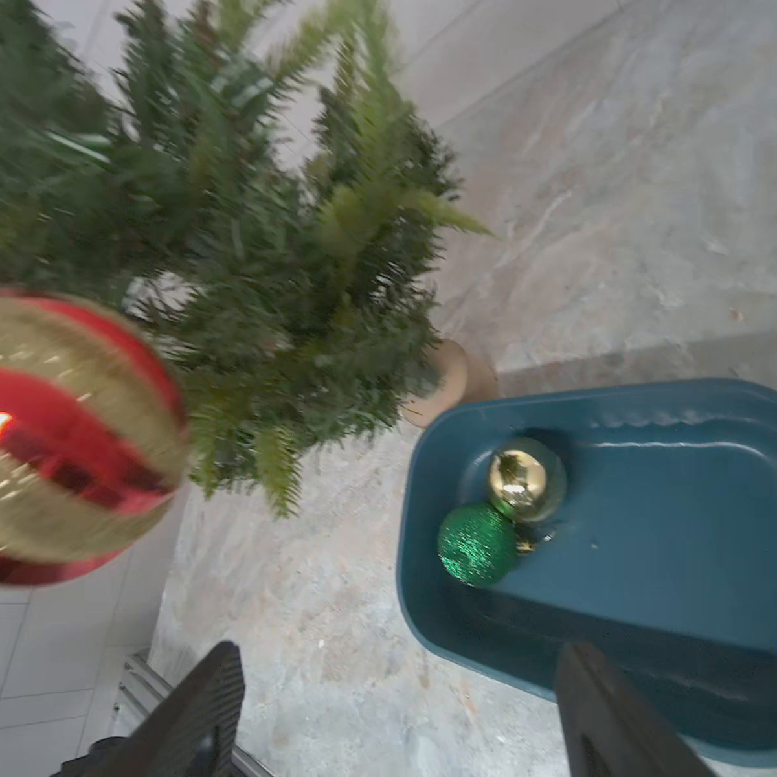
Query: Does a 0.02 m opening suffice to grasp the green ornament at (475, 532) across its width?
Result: no
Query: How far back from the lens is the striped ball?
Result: 0.102 m
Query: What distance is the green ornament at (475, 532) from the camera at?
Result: 0.309 m
